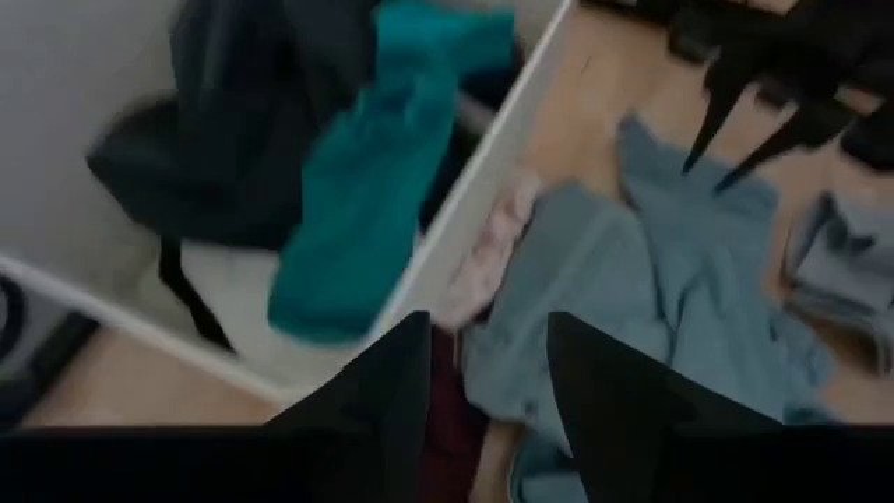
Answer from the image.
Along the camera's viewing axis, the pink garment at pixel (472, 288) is 340 millimetres out.
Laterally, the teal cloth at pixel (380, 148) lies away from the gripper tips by 48 millimetres left.
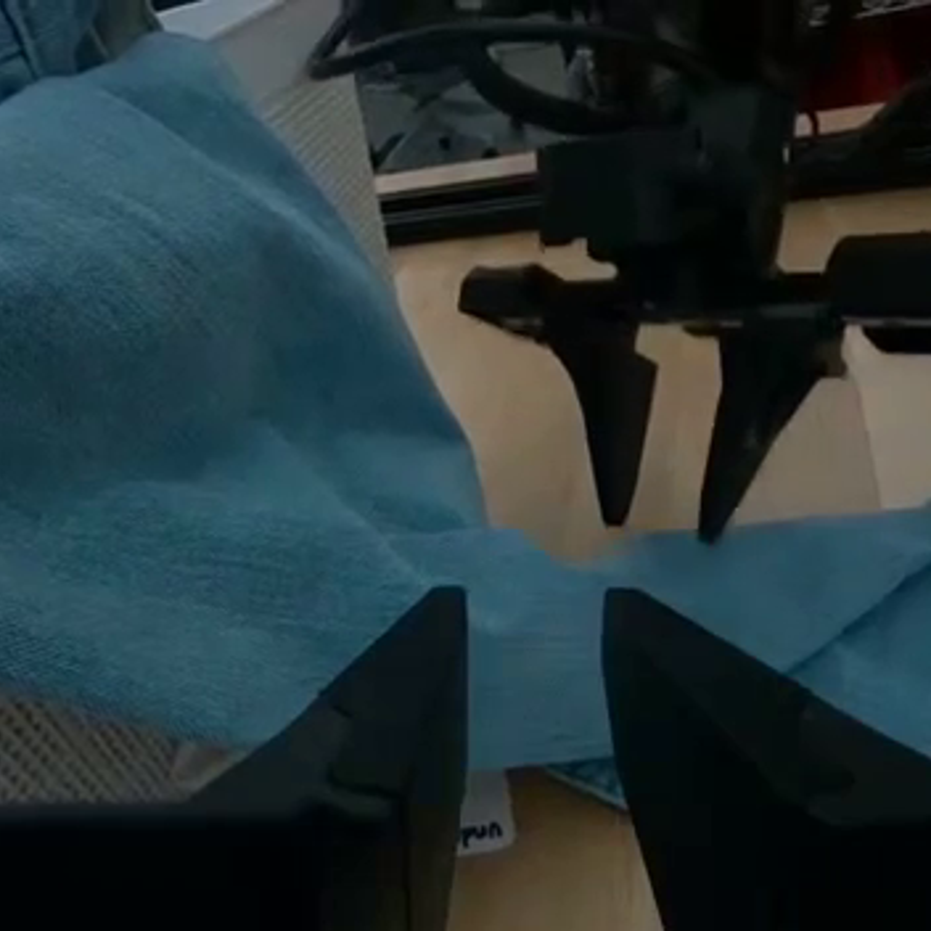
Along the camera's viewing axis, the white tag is 281 millimetres out.
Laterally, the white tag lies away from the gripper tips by 4 millimetres left.
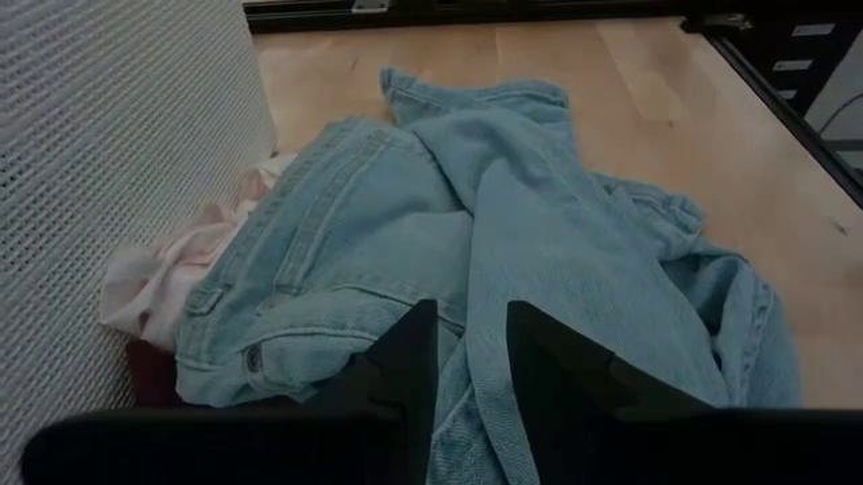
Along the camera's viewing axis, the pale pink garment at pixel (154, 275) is 211 millimetres out.
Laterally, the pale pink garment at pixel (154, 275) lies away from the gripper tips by 147 millimetres left.
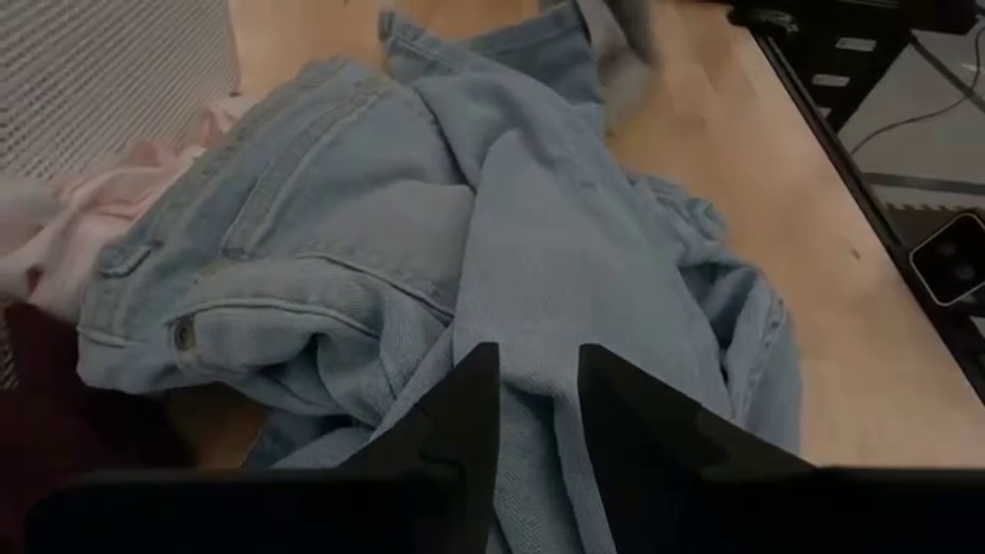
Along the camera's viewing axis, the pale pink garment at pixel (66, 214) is 185 millimetres out.
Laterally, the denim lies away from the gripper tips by 43 millimetres left.
